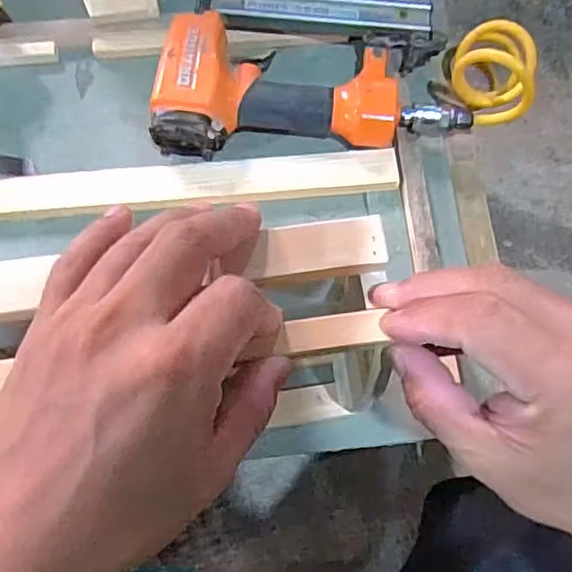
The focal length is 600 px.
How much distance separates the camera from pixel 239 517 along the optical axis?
86.8 cm

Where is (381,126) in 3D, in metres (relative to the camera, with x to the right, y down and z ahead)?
(0.077, -0.128, 0.485)

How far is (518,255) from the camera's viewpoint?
3.332 feet

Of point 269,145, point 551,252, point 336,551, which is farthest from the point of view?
point 551,252

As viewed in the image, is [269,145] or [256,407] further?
[269,145]

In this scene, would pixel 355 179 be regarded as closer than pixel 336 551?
Yes

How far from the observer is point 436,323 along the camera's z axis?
8.84 inches

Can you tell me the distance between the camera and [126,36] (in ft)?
1.79

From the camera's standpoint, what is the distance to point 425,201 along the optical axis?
491mm

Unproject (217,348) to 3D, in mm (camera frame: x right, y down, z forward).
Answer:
(-23, 21, 203)

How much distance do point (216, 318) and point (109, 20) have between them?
0.44 m

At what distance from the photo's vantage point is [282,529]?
0.86 m

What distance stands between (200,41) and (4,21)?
199 millimetres

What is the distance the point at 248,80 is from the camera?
0.49 m

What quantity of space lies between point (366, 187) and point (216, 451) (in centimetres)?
33.3

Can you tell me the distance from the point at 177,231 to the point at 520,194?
93.5 centimetres

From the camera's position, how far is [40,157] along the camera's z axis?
520 millimetres

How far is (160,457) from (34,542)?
46mm

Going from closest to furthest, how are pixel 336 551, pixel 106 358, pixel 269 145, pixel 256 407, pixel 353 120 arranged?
pixel 106 358, pixel 256 407, pixel 353 120, pixel 269 145, pixel 336 551

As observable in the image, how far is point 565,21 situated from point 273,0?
2.960ft

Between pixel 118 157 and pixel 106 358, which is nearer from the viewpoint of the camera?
pixel 106 358

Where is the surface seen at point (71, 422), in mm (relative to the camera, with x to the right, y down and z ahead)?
(-69, 44, 192)

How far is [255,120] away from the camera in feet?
1.64
